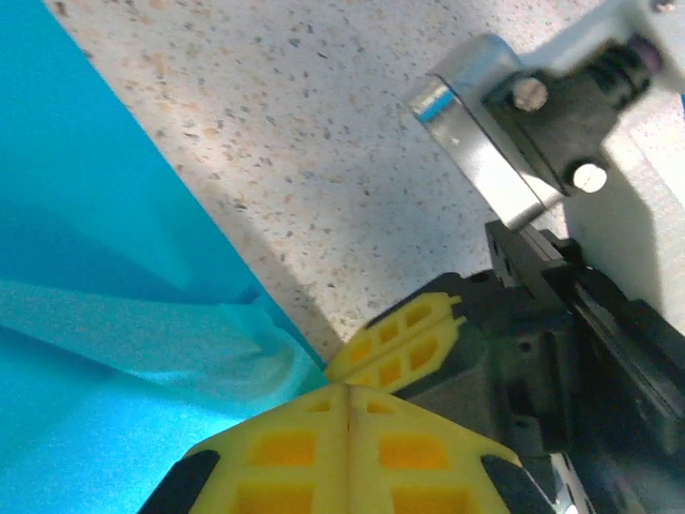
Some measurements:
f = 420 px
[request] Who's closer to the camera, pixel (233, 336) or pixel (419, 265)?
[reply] When pixel (233, 336) and pixel (419, 265) are compared by distance to the camera, the closer is pixel (233, 336).
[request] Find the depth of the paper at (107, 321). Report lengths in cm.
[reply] In this image, the depth of the paper at (107, 321) is roughly 10.8 centimeters.
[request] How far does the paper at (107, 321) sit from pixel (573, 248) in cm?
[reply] The direct distance between pixel (573, 248) and the paper at (107, 321) works out to 13.5 centimeters.
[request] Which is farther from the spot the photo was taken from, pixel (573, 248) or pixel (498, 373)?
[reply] Between pixel (498, 373) and pixel (573, 248), the one that lies farther from the camera is pixel (573, 248).
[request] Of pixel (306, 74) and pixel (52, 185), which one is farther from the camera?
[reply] As for pixel (52, 185) and pixel (306, 74), the farther away is pixel (306, 74).
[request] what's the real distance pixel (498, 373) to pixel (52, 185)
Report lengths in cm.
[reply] A straight line from pixel (498, 373) to pixel (52, 185) would be 12.1 centimeters long.
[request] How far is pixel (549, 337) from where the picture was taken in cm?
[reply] Relative to the camera, pixel (549, 337) sits at a depth of 9.9 centimeters.
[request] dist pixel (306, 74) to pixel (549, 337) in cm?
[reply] From pixel (306, 74) to pixel (549, 337) it is 12.0 centimeters.
